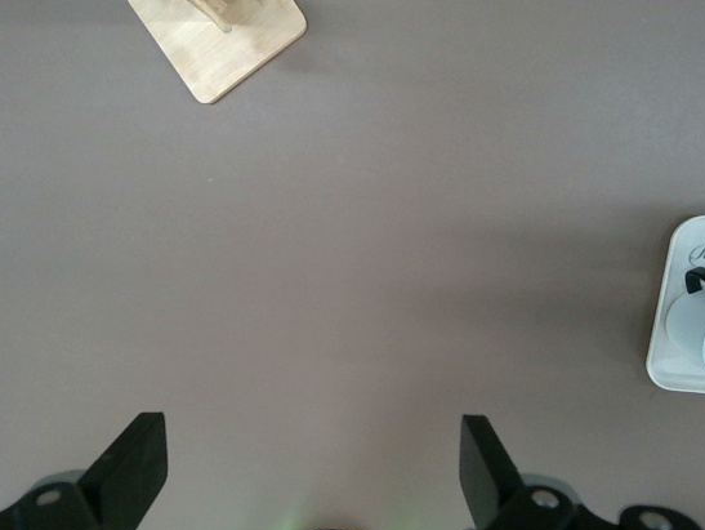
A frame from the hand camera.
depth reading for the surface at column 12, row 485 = 748 mm.
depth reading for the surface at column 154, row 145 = 622 mm.
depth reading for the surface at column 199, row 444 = 710 mm.
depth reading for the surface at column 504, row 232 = 615 mm.
